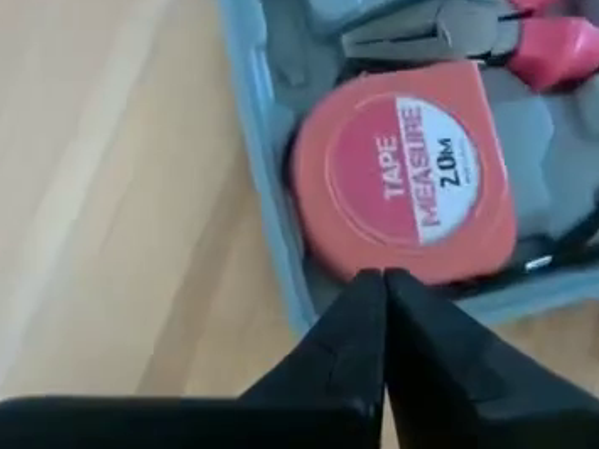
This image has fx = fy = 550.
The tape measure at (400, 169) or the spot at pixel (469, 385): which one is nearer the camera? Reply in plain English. The spot at pixel (469, 385).
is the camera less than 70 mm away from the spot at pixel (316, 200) No
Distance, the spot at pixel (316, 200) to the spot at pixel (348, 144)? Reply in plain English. 17 mm or so.
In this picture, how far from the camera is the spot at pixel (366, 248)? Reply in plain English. Around 137 mm.
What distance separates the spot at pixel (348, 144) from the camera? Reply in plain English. The depth is 141 mm.
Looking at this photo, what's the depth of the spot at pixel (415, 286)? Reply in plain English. 95 mm.
